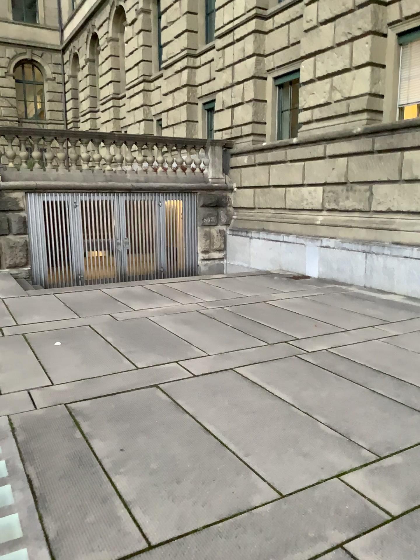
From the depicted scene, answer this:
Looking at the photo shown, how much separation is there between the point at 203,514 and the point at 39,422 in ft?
4.73

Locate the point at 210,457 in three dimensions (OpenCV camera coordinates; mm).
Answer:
(5, 1093, 2766)

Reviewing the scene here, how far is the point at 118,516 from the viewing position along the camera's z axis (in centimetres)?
225

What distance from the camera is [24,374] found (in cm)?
400

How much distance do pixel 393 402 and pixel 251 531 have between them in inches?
71.1

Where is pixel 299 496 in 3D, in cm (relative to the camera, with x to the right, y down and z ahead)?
(47, 115, 241)

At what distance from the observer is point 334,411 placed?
11.0 feet

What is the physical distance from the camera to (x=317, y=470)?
8.65 feet

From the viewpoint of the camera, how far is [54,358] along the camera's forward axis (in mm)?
4375

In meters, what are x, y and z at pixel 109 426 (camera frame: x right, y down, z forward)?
(-0.67, 1.03, 3.12)

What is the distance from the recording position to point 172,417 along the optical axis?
3.27 m

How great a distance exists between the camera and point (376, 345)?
4766 millimetres

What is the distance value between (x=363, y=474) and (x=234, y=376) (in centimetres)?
160

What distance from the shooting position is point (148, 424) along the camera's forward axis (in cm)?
316

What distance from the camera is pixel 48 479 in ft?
8.30

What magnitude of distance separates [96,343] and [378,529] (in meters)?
3.33
